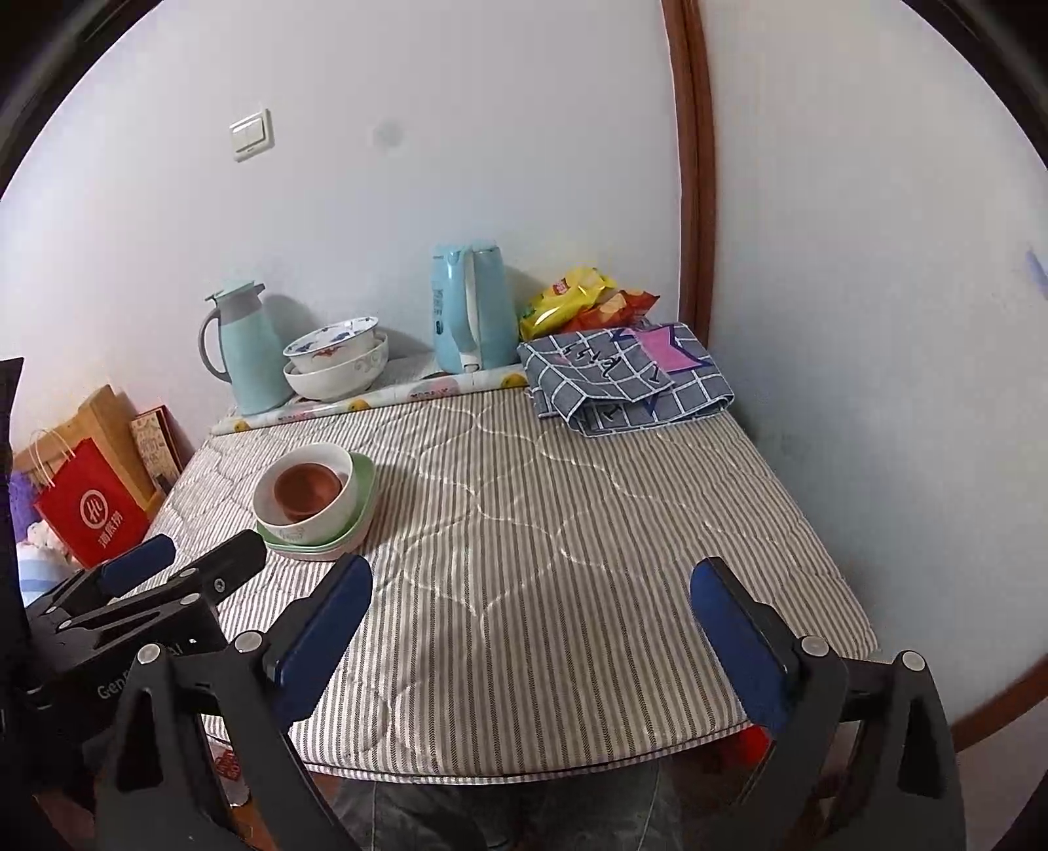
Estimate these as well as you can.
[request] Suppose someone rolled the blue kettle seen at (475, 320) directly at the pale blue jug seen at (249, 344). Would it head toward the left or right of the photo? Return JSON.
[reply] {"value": "left"}
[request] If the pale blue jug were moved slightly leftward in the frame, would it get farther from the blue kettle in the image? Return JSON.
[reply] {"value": "yes"}
